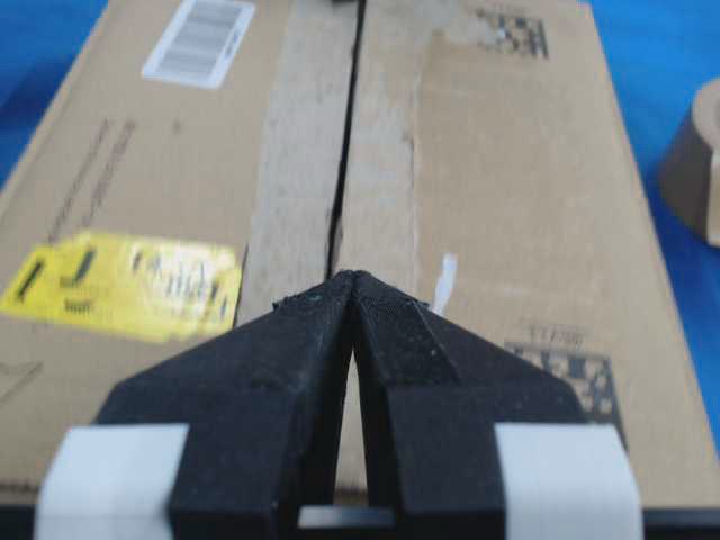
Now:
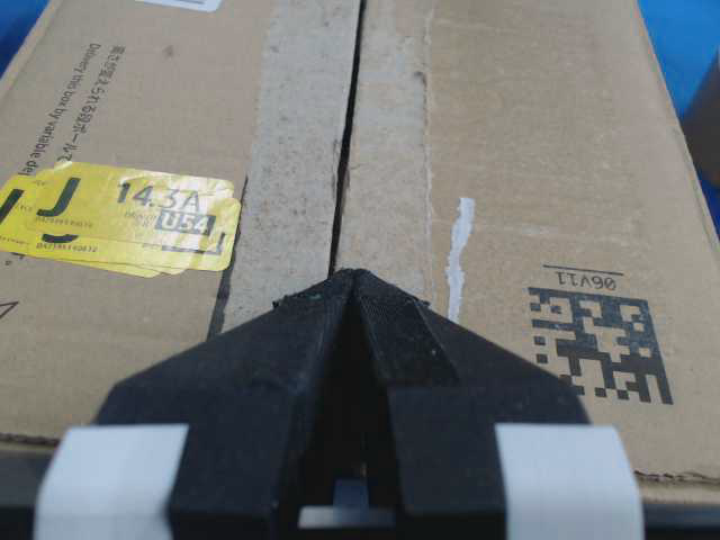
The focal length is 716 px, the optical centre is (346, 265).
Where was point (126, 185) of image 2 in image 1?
[139, 254]
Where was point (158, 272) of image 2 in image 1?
[169, 335]
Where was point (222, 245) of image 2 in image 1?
[225, 311]
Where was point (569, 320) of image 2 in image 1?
hidden
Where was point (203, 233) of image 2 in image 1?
[208, 300]
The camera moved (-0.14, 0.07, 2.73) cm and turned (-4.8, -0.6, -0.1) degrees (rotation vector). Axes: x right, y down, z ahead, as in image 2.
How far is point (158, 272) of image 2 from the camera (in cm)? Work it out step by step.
In image 1: (169, 335)
Lens distortion: small
Without the rotation = (169, 335) rotated by (4.8, 0.6, 0.1) degrees = (178, 274)
Shift in x = 178 − 158 = 20 px
Pixels from centre = 178 − 346 = -168 px
Depth = (focal length × move right − pixels from centre × move ahead) / shift = (716 × (-0.14) − (-168) × 2.73) / 20 = (-100.24 − (-458.64)) / 20 = 358.4 / 20 = 17.9 cm
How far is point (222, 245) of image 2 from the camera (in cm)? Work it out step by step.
In image 1: (225, 311)
Lens distortion: small
Without the rotation = (225, 311) rotated by (4.8, 0.6, 0.1) degrees = (233, 251)
Shift in x = 233 − 222 = 11 px
Pixels from centre = 233 − 346 = -113 px
Depth = (focal length × move right − pixels from centre × move ahead) / shift = (716 × (-0.14) − (-113) × 2.73) / 11 = (-100.24 − (-308.49)) / 11 = 208.25 / 11 = 18.9 cm
